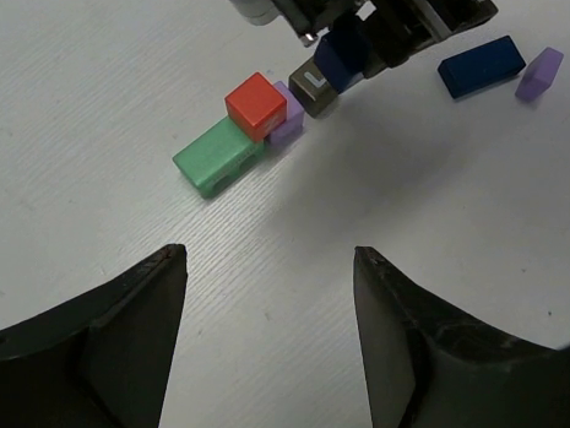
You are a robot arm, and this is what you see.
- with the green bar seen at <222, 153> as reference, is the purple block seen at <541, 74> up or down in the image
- Up
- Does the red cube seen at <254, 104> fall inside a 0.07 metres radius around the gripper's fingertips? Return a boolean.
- False
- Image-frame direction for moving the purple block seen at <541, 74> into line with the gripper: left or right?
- Left
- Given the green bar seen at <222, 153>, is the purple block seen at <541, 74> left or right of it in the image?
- Right
